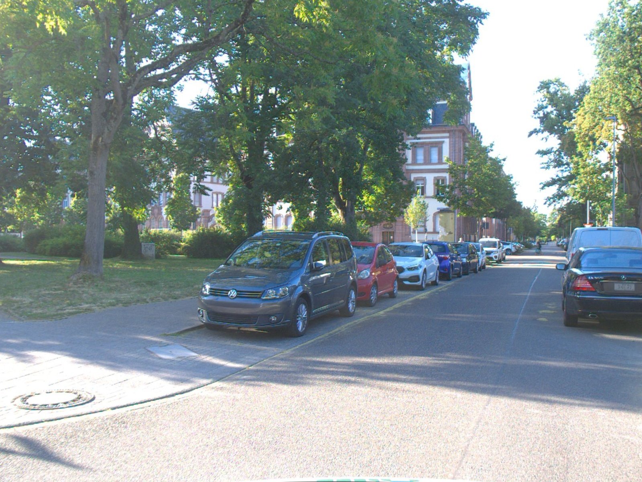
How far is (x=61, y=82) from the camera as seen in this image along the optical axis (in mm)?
19669

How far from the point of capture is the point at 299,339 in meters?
10.4

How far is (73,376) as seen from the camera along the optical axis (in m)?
7.65

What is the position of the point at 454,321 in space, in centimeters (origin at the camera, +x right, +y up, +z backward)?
(258, -148, -1246)

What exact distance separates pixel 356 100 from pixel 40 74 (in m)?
15.1

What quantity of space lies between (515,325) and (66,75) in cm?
1236

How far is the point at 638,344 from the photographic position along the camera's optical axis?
9.72 metres

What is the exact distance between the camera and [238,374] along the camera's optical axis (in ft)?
26.2

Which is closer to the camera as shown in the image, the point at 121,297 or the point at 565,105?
the point at 121,297

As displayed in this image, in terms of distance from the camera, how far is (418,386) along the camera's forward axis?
22.7ft

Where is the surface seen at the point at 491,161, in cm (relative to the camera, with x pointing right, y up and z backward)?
(1216, 540, -4605)

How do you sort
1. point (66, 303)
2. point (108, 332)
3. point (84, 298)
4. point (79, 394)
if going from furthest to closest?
1. point (84, 298)
2. point (66, 303)
3. point (108, 332)
4. point (79, 394)

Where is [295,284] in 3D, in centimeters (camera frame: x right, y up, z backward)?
(-41, -68, -1050)

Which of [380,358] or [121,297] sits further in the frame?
[121,297]

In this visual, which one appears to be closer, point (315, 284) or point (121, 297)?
point (315, 284)

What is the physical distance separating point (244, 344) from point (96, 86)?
9.59 m

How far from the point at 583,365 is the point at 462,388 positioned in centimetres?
221

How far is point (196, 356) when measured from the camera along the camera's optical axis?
881 cm

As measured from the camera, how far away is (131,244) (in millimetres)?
37109

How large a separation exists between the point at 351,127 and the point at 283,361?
1856cm

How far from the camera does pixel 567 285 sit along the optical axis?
38.3ft

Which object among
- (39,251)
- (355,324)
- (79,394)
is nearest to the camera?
(79,394)

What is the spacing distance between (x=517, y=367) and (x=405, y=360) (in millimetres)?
1419
